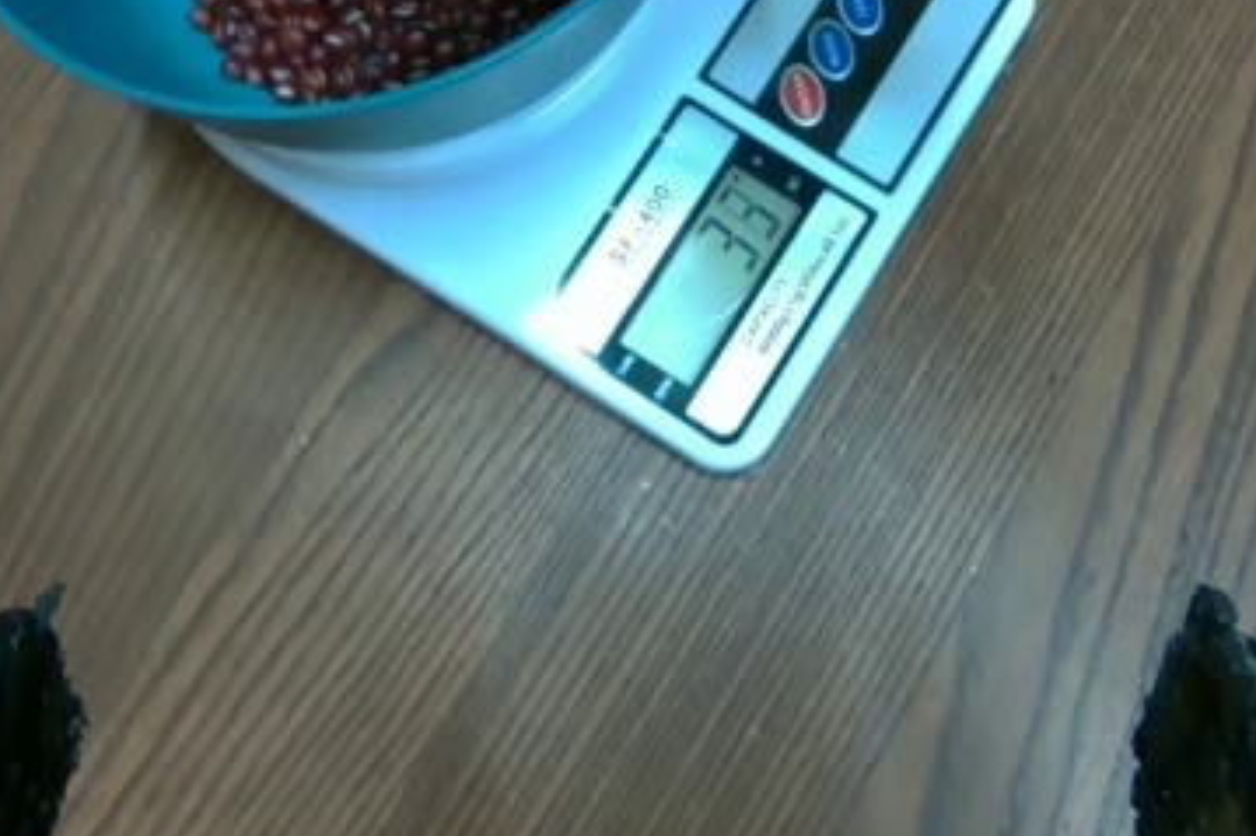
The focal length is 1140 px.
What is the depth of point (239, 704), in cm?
27.4
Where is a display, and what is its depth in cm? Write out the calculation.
Pixel: (746, 218)
Endpoints: (654, 362), (767, 185)
Apparent size = sqrt((767 - 654)^2 + (362 - 185)^2) = 210 px
Physical size: about 5.1 cm
Depth = focal length * physical size / apparent size = 1140 * 5.1 / 210 = 27.7 cm
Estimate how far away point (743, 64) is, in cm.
28.4
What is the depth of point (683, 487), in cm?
27.9
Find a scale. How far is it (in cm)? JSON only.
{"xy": [652, 225], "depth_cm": 27.6}
